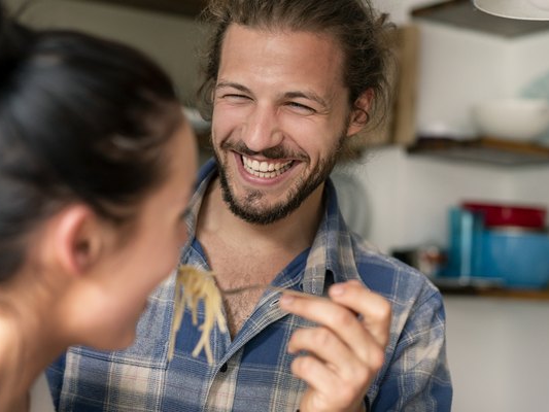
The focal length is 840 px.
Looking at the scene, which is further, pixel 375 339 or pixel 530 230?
pixel 530 230

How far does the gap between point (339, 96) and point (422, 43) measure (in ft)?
6.42

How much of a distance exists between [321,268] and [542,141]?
2.35 meters

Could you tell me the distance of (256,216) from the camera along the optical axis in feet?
6.50

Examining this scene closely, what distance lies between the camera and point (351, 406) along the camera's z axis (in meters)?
1.45

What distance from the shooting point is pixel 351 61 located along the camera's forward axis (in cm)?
213

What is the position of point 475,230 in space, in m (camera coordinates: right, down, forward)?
(0.90, 0.11, 3.77)

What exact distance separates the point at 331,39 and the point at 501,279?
2.02m

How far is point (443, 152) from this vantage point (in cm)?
378

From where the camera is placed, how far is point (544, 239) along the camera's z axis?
370 centimetres

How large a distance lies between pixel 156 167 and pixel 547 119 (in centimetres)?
303

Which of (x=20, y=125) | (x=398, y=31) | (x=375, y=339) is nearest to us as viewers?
(x=20, y=125)

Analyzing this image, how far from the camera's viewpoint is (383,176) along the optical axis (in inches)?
152

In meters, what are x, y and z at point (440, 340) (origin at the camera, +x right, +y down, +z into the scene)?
(0.40, 0.32, 2.02)

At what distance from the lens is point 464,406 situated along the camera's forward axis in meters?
3.92

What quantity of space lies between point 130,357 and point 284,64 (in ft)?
2.50

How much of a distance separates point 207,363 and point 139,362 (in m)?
0.16

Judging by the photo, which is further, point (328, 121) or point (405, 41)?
point (405, 41)

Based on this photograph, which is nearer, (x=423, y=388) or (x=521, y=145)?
(x=423, y=388)

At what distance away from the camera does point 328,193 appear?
2.19 metres

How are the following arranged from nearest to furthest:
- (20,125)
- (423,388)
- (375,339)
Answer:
(20,125) → (375,339) → (423,388)

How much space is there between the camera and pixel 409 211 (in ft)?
12.6

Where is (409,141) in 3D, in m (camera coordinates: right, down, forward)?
(0.59, -0.28, 3.67)
